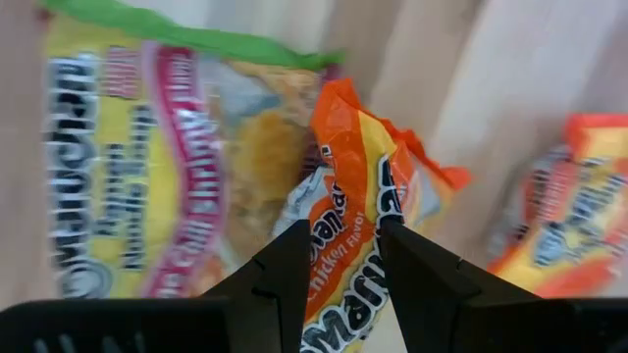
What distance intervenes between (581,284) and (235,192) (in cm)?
19.7

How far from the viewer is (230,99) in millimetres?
123

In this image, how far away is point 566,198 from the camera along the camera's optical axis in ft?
0.54

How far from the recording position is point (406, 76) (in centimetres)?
16.7

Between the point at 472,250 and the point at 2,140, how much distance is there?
0.25m

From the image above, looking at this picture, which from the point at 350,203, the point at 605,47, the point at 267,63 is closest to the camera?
the point at 350,203

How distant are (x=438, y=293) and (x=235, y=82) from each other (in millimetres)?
104

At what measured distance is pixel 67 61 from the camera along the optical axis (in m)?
0.11

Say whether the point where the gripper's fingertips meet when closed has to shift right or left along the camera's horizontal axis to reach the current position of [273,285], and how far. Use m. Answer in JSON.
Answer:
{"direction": "left", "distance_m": 0.019}

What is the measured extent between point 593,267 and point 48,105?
26.9 cm

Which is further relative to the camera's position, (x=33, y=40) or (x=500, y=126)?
(x=500, y=126)

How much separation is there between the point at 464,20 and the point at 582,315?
0.17 meters

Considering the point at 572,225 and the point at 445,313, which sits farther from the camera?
the point at 572,225

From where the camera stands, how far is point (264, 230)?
13.3 cm

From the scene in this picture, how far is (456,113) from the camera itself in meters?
0.18

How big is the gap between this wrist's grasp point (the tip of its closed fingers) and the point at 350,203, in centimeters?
1.1

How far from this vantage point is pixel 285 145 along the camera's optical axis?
13.1 centimetres

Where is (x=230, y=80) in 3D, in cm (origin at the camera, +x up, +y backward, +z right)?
(3.9, -12.5, -3.4)

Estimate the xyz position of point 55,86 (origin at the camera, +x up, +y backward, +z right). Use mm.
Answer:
(33, -110, -92)

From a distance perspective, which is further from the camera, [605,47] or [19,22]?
[605,47]

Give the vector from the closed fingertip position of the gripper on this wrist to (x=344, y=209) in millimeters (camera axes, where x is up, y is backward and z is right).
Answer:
(9, -2, 0)

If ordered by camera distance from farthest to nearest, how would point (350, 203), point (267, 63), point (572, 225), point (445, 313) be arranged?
1. point (572, 225)
2. point (267, 63)
3. point (350, 203)
4. point (445, 313)

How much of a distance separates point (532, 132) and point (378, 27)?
0.12 m

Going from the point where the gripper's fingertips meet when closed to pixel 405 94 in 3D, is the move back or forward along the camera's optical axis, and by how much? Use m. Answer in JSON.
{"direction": "forward", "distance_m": 0.060}

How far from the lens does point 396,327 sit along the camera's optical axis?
0.20 meters

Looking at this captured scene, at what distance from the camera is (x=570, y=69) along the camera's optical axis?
0.19 meters

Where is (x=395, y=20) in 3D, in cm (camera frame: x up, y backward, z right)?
(8.0, -15.9, 4.0)
